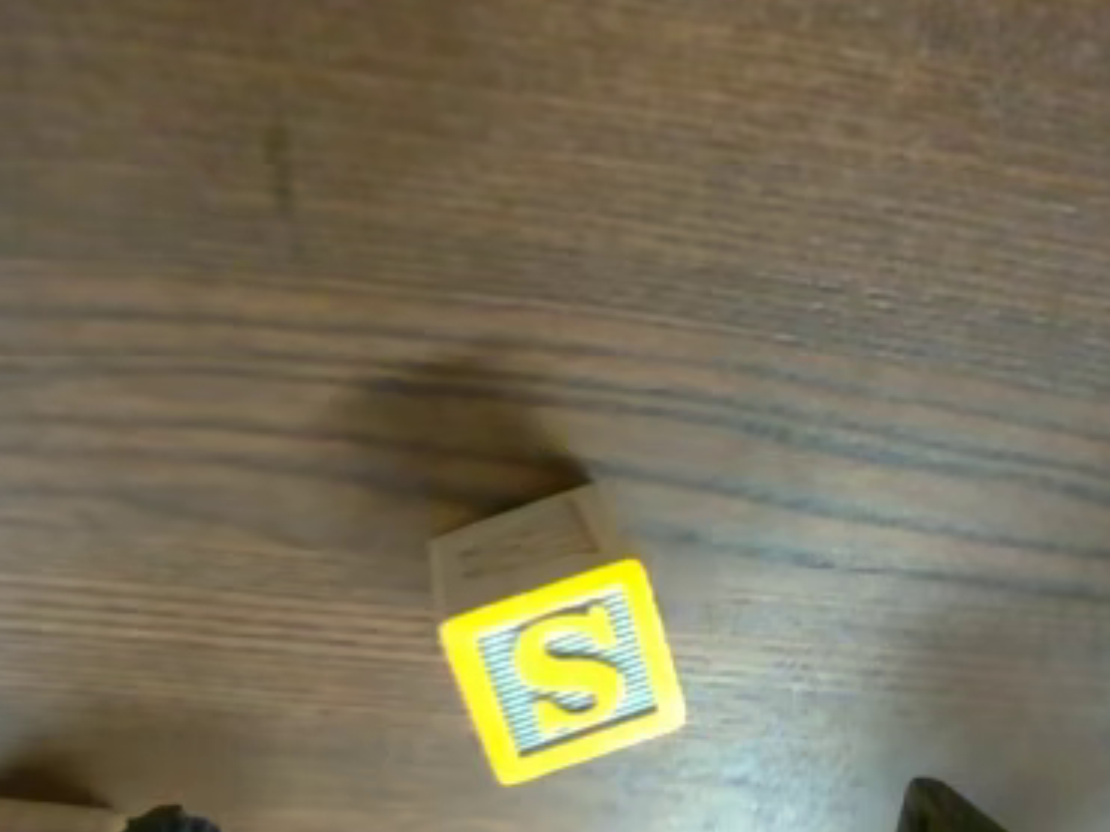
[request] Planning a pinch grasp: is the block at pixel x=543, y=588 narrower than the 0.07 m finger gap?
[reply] yes
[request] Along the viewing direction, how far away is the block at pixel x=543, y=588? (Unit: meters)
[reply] 0.137
